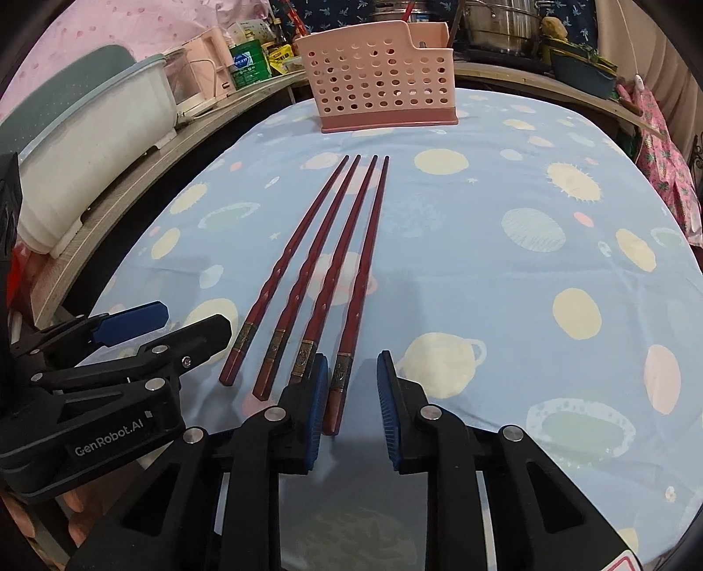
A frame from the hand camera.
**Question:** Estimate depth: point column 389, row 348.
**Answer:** Maybe 133 mm.

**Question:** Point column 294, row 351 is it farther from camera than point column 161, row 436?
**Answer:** yes

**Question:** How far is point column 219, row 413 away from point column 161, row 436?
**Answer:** The distance is about 75 mm.

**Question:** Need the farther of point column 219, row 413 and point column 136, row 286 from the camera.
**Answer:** It would be point column 136, row 286.

